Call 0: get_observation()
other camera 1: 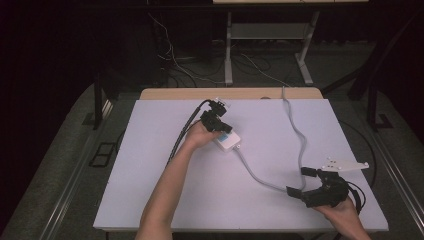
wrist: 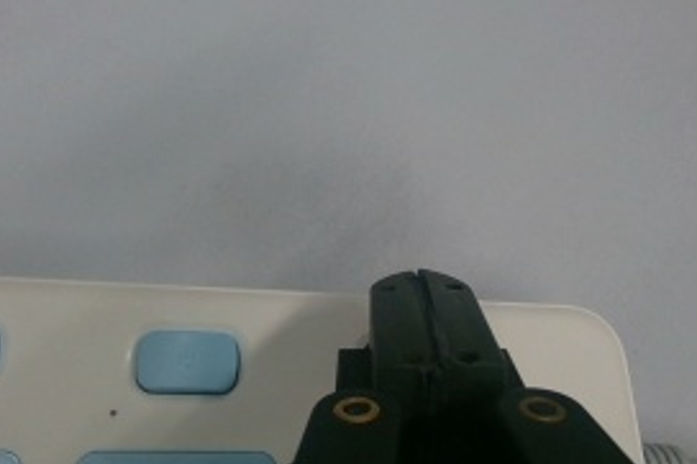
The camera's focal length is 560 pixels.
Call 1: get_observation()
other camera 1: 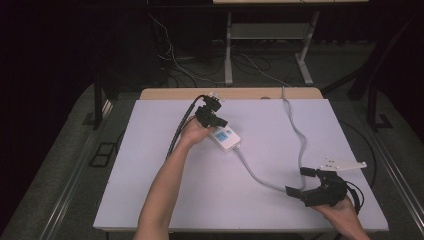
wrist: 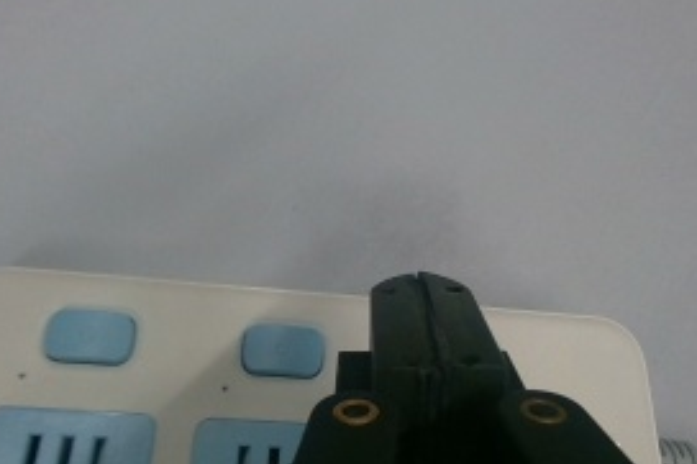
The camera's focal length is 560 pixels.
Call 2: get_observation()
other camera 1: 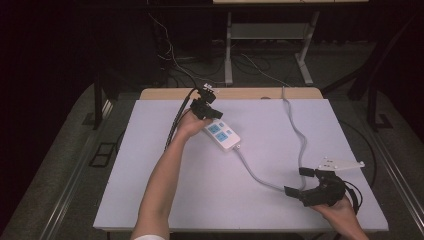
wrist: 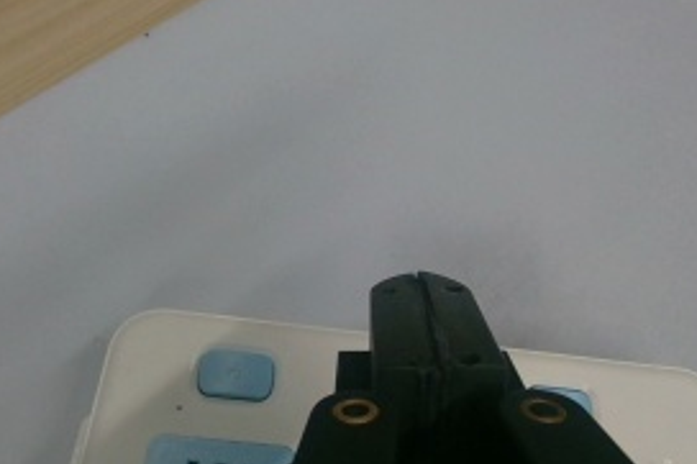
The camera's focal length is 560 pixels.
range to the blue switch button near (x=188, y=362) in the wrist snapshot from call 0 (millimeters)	102
